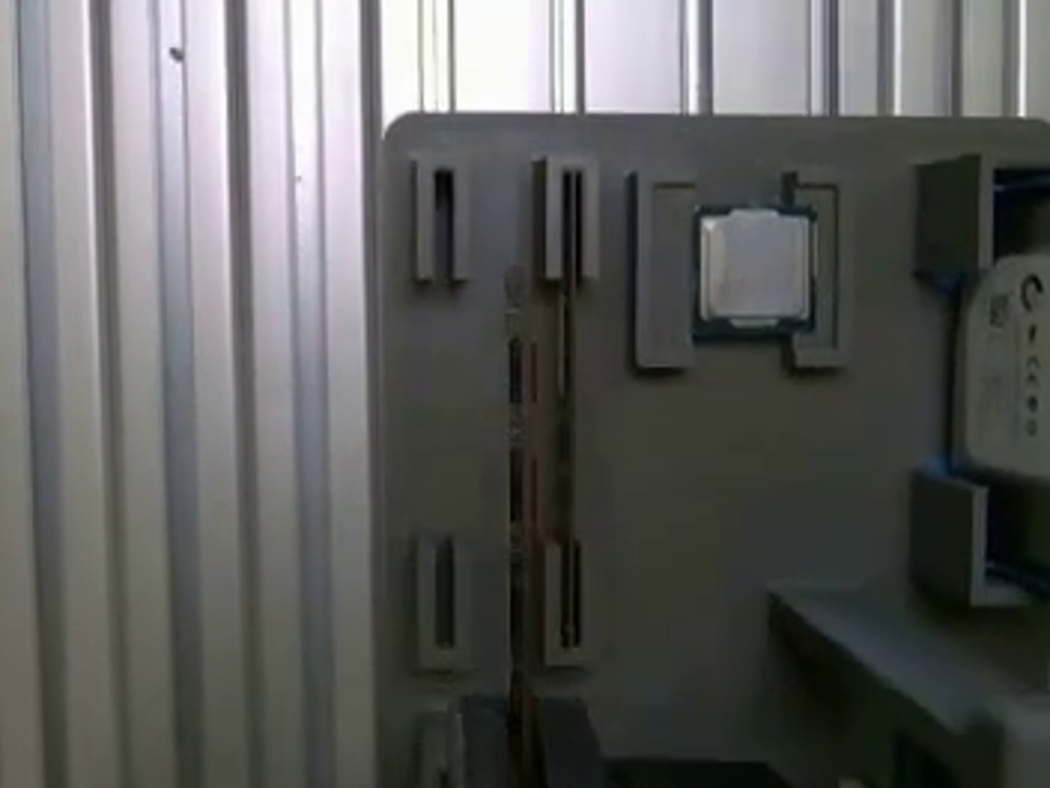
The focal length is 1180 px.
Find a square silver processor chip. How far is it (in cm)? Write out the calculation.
Location: (753, 252)
Opposite edges: (756, 210), (756, 326)
Size in the image = 326 - 210 = 116 px
Actual size ≈ 3.3 cm
Depth = focal length * actual size / size in the image = 1180 * 3.3 / 116 = 33.6 cm
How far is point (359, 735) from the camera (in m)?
0.357
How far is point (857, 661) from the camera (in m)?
0.291
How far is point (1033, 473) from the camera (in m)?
0.309
